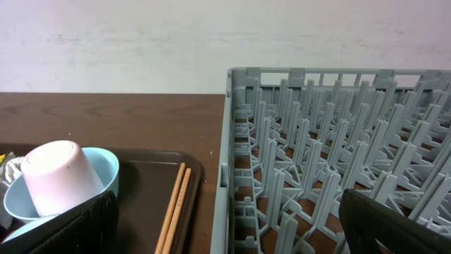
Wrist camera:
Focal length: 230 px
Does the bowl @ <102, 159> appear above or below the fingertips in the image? above
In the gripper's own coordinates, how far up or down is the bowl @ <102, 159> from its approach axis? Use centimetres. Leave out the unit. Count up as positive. -10.0
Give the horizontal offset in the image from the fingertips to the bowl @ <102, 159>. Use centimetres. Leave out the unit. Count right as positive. -16.7
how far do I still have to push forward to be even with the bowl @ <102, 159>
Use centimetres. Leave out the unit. 19.2
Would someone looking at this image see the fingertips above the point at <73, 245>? yes
